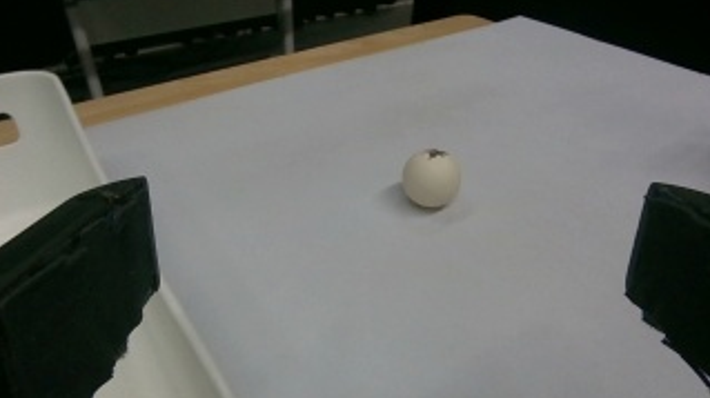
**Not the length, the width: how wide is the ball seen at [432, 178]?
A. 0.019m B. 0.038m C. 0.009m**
B. 0.038m

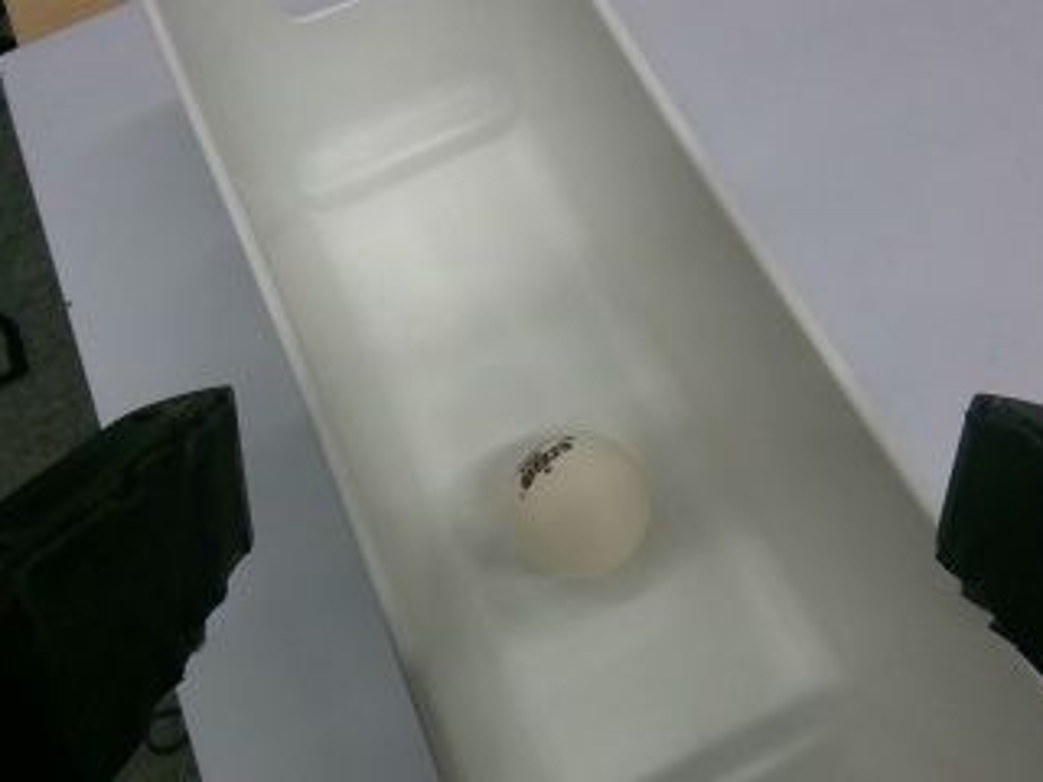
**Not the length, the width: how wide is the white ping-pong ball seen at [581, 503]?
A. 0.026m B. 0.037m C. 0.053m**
B. 0.037m

